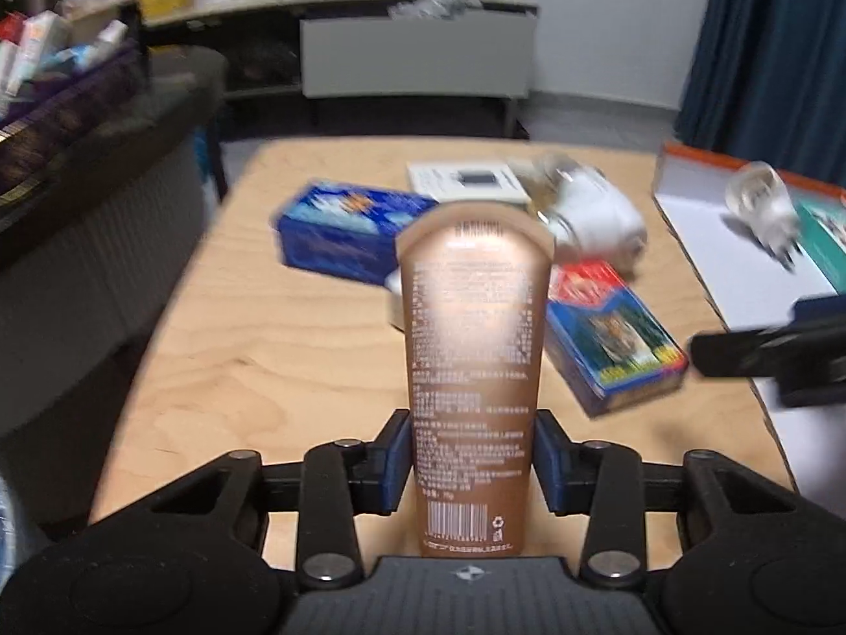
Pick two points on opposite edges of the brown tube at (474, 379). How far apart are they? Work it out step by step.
Real size ≈ 3.8 cm
Opposite edges: (408, 379), (539, 379)
Size in pixels = 539 - 408 = 131 px
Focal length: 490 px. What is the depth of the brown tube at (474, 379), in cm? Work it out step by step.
Depth = focal length * real size / size in pixels = 490 * 3.8 / 131 = 14.2 cm
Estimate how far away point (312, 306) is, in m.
0.26
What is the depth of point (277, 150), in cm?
41.5
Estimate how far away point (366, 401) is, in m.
0.22
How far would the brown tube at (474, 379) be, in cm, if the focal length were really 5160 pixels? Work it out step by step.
Depth = focal length * real size / size in pixels = 5160 * 3.8 / 131 = 149.7 cm
